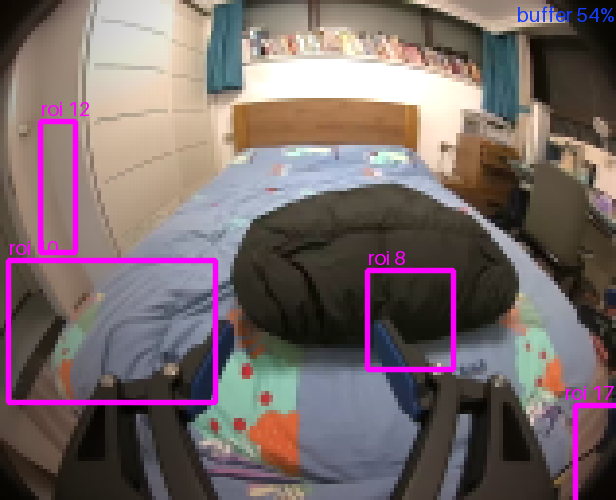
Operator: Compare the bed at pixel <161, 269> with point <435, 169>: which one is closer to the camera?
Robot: the bed at pixel <161, 269>
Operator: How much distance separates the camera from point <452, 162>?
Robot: Point <452, 162> sits about 1.782 m away.
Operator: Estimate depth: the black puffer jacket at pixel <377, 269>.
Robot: I'd say 0.335 m.
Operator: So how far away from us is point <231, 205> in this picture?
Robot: Around 0.868 m.
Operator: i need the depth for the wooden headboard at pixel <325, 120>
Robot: About 1.675 m.
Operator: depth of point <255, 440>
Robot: Roughly 0.253 m from the viewpoint.
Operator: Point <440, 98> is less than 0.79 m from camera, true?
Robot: No.
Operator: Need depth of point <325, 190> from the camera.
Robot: That's 1.014 m.
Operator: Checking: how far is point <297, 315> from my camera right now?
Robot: 0.323 m, roughly.
